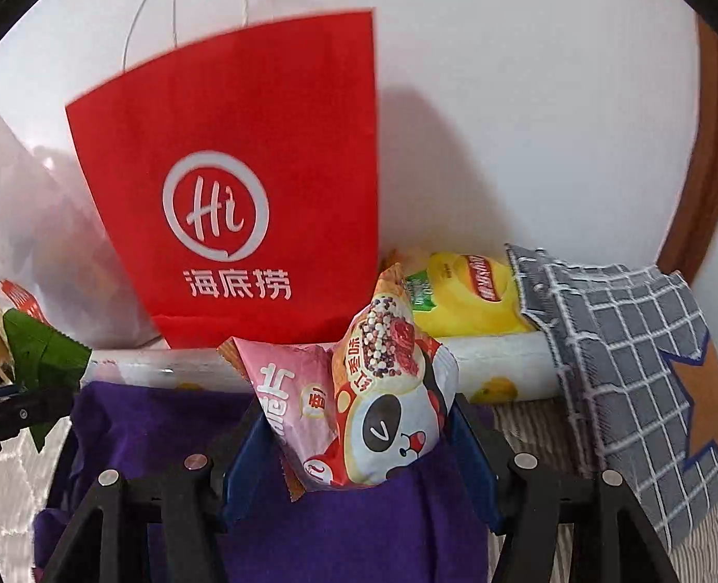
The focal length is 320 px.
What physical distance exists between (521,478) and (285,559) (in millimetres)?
180

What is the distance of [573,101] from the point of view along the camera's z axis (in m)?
0.236

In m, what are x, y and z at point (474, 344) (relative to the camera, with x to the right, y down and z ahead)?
(0.092, 0.041, 0.240)

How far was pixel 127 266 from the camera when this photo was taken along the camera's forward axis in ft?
0.751

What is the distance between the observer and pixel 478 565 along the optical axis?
0.119 metres

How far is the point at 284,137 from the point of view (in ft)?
0.532

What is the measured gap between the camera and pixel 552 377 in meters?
0.225

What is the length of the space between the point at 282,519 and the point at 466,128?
369mm

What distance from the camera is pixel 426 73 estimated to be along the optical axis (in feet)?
0.794

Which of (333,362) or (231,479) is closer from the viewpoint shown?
(231,479)

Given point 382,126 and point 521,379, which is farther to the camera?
point 382,126

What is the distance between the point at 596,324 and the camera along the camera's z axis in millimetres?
206

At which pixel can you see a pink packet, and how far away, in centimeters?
(288, 387), 9.9 centimeters

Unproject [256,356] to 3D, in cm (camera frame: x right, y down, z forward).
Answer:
(-3.5, 2.2, 10.4)

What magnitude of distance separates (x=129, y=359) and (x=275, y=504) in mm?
181

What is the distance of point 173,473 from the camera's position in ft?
0.203

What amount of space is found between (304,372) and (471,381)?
164mm

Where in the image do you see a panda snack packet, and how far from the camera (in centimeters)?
(391, 413), 8.2 centimeters

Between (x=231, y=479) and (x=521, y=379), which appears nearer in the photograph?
(x=231, y=479)
